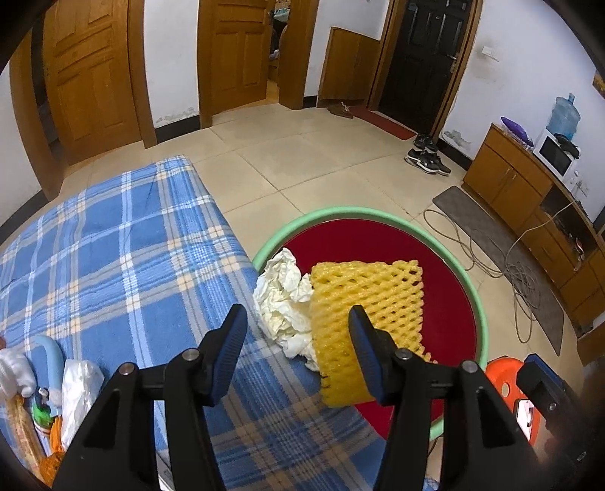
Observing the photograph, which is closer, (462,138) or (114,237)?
(114,237)

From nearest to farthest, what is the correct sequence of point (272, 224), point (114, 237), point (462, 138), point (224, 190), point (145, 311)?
1. point (145, 311)
2. point (114, 237)
3. point (272, 224)
4. point (224, 190)
5. point (462, 138)

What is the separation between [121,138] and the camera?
1246 mm

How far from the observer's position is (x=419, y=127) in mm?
2017

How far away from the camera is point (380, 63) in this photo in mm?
1814

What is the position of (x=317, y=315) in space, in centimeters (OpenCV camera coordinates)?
(1.0, 3.7, 12.6)

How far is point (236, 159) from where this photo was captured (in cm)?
125.5

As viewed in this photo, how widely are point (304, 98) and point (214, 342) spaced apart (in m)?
2.333

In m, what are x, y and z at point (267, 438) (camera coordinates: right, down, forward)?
(-0.019, 0.110, 0.102)

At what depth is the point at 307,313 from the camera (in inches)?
5.25

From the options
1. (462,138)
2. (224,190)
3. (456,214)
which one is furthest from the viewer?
(462,138)

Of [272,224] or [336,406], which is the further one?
[272,224]

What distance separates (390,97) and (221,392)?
9.647 ft

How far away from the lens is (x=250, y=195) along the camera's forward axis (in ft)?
3.491

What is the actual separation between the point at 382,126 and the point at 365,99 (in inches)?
24.55

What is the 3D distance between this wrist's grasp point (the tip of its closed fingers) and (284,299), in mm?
12

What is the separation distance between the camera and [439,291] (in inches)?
9.32

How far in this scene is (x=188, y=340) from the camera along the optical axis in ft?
0.437

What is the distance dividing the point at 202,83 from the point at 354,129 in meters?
1.271

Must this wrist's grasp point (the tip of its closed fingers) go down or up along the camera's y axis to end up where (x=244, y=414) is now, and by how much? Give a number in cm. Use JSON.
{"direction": "down", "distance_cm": 6.3}

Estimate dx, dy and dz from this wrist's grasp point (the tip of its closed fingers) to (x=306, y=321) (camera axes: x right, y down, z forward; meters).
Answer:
(0.004, 0.008, 0.003)

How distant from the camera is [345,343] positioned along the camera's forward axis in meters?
0.119

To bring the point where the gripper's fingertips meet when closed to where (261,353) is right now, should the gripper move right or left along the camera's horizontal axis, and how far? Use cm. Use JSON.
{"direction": "left", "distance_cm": 2.4}

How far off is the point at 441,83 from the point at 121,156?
2871mm

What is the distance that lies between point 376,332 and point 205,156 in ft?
4.720

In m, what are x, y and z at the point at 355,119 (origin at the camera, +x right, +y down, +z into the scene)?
(0.531, -1.245, 1.926)

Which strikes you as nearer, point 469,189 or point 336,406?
point 336,406
